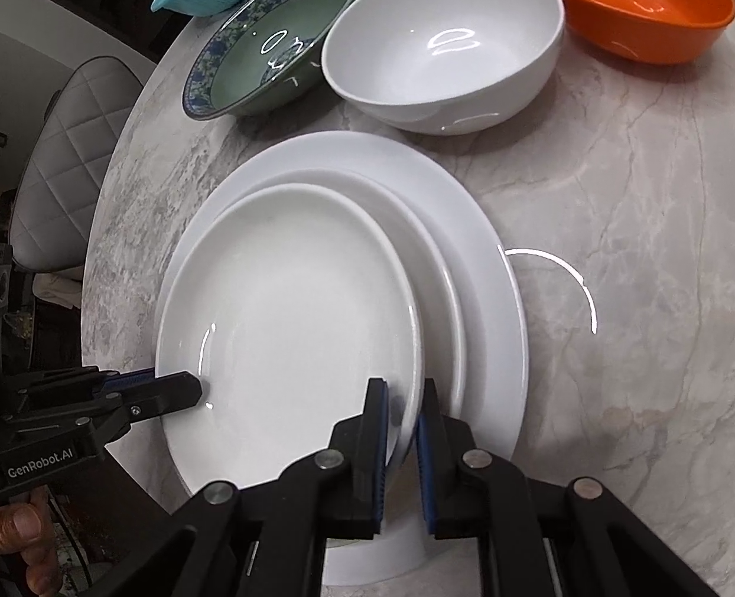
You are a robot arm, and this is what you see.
Input: Which is closer to where the photo was taken from, point 544,561 or point 688,300?
Output: Point 544,561 is the nearer one.
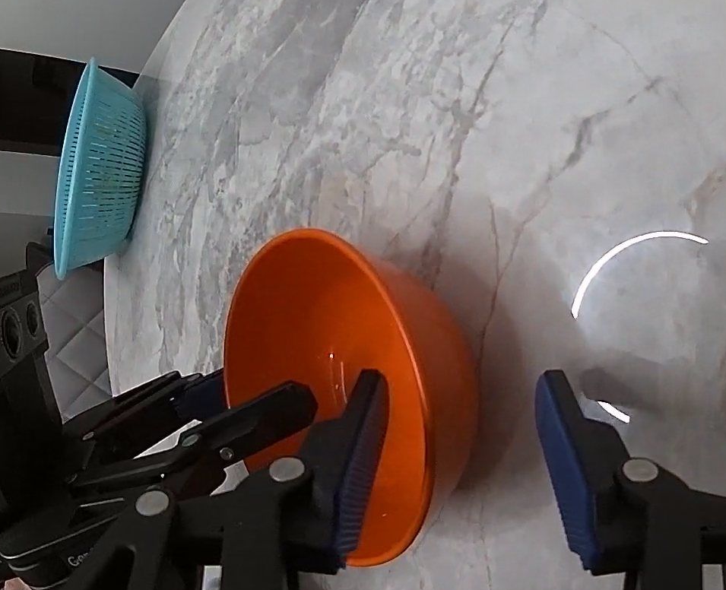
Input: Which is closer to where the photo was taken from, point 543,179 or point 458,75?
Output: Point 543,179 is the nearer one.
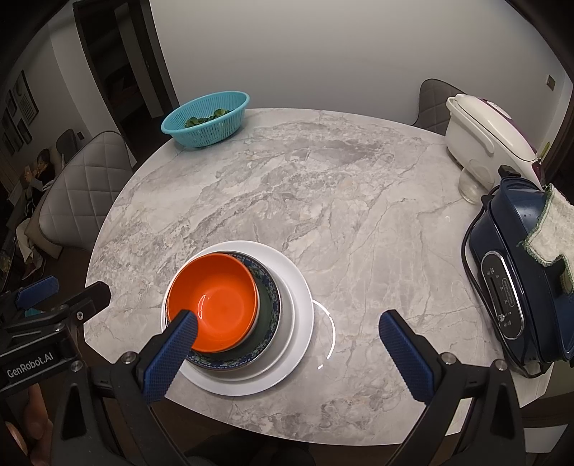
Input: Which is closer to where the photo was taken from, point 258,95 or point 323,305?
Output: Point 323,305 is the nearer one.
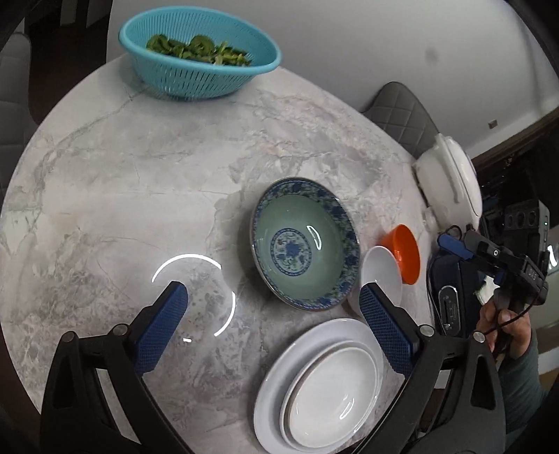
Input: Which is closer to where the photo was taken from, point 211,157 or point 174,255?
Output: Point 174,255 is the nearer one.
